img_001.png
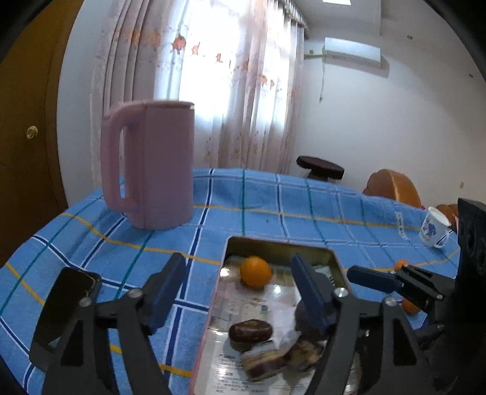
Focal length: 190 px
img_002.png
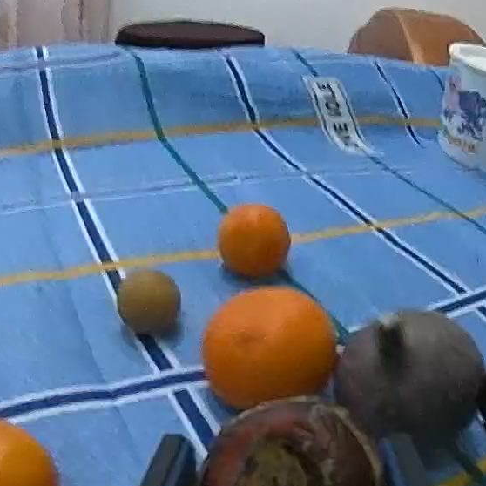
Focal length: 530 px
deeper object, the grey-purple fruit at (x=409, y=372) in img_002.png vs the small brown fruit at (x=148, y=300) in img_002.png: The small brown fruit
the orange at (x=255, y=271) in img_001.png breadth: 40 mm
